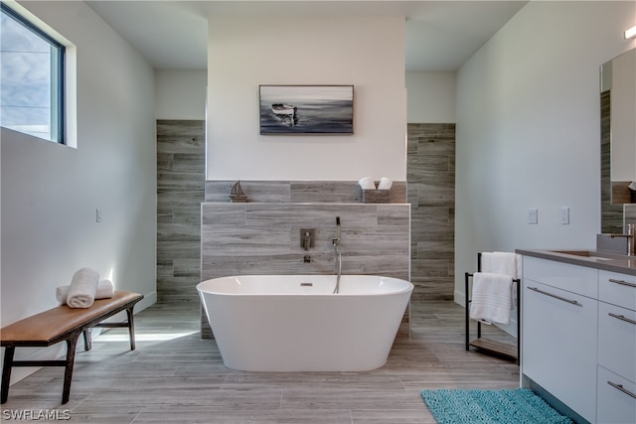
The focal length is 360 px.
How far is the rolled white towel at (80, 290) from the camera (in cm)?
252.0
